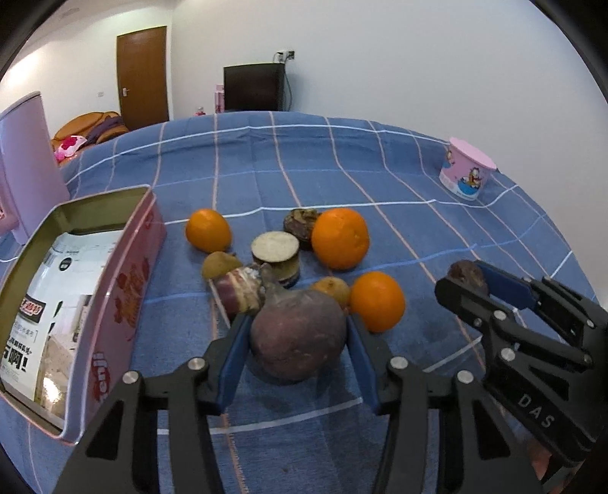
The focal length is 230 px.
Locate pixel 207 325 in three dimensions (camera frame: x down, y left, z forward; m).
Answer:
(0.041, 0.057, 0.136)

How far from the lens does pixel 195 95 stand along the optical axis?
2.27 meters

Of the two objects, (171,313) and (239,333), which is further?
(171,313)

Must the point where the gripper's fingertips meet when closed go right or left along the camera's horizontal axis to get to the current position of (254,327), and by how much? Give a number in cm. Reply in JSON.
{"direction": "left", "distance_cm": 1.9}

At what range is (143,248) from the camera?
14.6 cm

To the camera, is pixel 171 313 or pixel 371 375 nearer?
pixel 371 375

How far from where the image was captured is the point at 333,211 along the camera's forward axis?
6.49 inches

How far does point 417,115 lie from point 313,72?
0.73m

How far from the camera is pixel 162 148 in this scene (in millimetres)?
275

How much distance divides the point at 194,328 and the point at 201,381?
0.07 m

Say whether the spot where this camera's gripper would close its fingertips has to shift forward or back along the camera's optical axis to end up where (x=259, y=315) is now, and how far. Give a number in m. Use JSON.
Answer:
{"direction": "back", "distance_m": 0.025}

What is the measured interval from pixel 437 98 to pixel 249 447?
4.037 feet

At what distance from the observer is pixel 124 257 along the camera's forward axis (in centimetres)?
12.0

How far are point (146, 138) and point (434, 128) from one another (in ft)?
3.65

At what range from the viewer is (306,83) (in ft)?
3.92

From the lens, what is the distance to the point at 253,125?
304 mm

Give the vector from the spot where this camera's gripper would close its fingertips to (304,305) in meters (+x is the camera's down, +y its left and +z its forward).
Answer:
(-0.015, -0.003, -0.030)

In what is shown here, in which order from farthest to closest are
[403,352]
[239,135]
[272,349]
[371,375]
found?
1. [239,135]
2. [403,352]
3. [272,349]
4. [371,375]

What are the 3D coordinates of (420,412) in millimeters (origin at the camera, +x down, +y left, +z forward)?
(44, -35, 50)

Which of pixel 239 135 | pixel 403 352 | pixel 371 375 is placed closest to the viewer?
pixel 371 375

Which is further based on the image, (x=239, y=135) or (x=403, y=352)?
(x=239, y=135)

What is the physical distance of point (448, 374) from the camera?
11.9 centimetres

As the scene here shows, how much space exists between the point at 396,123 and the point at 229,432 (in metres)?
1.28

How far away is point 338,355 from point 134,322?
0.434ft

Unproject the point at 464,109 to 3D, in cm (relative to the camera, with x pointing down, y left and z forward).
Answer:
(-65.2, -72.7, 64.9)

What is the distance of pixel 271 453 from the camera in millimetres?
85

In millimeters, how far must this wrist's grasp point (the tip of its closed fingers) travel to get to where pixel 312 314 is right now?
36
